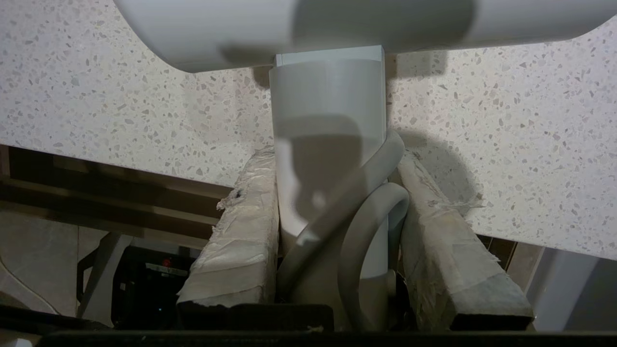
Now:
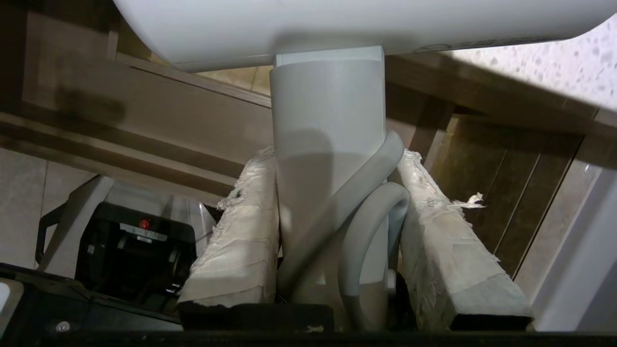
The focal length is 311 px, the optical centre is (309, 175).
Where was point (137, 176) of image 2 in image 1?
[153, 233]
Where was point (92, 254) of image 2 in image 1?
[124, 290]
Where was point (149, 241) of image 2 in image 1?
[172, 276]
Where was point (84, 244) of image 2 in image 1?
[117, 282]
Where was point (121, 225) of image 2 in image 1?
[147, 265]
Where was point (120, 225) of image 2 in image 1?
[146, 265]
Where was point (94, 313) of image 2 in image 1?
out of view
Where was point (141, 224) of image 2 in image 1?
[164, 262]
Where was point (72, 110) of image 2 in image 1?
[96, 171]
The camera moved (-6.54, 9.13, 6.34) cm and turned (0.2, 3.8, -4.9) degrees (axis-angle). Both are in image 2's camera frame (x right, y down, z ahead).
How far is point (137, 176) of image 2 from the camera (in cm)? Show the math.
In image 1: (153, 233)
Lens distortion: small
Corrected for the turn = (153, 233) rotated by (-0.2, -3.8, 4.9) degrees = (121, 221)
Parallax in y = 221 - 176 = 45 px
Pixels from centre = 221 - 175 = 46 px
Depth = (focal length * move down - pixels from centre * move ahead) / parallax = (311 * 9.13 - 46 * 6.34) / 45 = (2839.43 - 291.64) / 45 = 2547.79 / 45 = 56.6 cm
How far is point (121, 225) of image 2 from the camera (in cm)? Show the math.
In image 1: (147, 265)
Lens distortion: small
Corrected for the turn = (147, 265) rotated by (-0.2, -3.8, 4.9) degrees = (112, 254)
Parallax in y = 254 - 225 = 29 px
Pixels from centre = 254 - 175 = 79 px
Depth = (focal length * move down - pixels from centre * move ahead) / parallax = (311 * 9.13 - 79 * 6.34) / 29 = (2839.43 - 500.86) / 29 = 2338.57 / 29 = 80.6 cm
